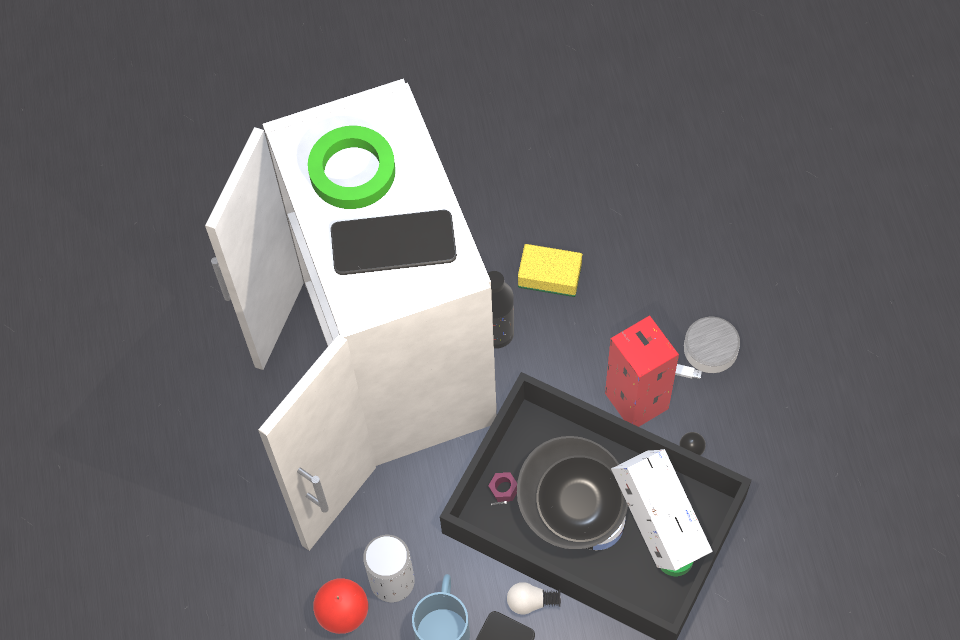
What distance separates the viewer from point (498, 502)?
2568 mm

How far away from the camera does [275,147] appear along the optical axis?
7.598ft

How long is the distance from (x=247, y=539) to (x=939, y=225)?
1.211 metres

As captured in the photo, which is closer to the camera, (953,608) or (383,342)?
(383,342)

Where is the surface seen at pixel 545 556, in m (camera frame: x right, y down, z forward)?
(0.097, 0.351, 2.534)

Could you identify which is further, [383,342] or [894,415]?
[894,415]

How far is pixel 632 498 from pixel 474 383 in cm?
28.0

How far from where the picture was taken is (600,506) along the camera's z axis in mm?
2514

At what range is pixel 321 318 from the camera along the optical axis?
2700 mm

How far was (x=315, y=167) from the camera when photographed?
2272 millimetres

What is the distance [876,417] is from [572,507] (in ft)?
1.643

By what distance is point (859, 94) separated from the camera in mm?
2875

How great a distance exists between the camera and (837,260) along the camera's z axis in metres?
2.740

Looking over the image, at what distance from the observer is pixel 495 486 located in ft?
8.415

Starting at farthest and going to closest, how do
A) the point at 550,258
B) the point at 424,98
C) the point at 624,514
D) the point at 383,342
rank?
the point at 424,98 → the point at 550,258 → the point at 624,514 → the point at 383,342

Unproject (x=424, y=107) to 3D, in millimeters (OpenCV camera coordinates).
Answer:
(-94, -359, 2886)

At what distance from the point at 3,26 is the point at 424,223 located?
3.683 ft
